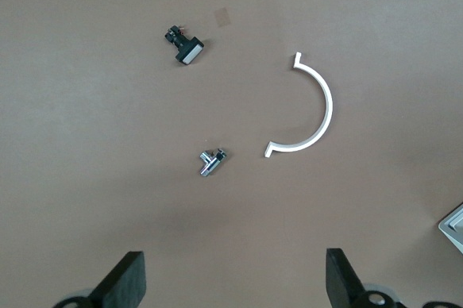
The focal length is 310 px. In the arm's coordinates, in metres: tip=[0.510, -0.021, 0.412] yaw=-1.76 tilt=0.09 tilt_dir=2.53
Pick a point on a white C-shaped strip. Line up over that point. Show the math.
White C-shaped strip: at (278, 147)
Spot straight below the gripper: (259, 135)
Gap right in the picture ≈ 0.035 m
Gap up in the picture ≈ -0.019 m
Picture right, in the arm's axes = (cos(yaw), sin(yaw)) = (cos(-1.76), sin(-1.76)) = (-0.188, -0.982)
Picture up, in the arm's axes = (-sin(yaw), cos(yaw)) = (0.982, -0.188)
Move = gap right × picture right + gap up × picture up = 0.035 × (-0.188, -0.982) + (-0.019) × (0.982, -0.188) = (-0.025, -0.031) m
New position = tip + move = (0.510, -0.021) + (-0.025, -0.031) = (0.485, -0.052) m
Distance to move = √((-0.025)² + (-0.031)²) = 0.040 m
Already lined up (within 0.02 m)? 0.040 ≥ 0.02, so no
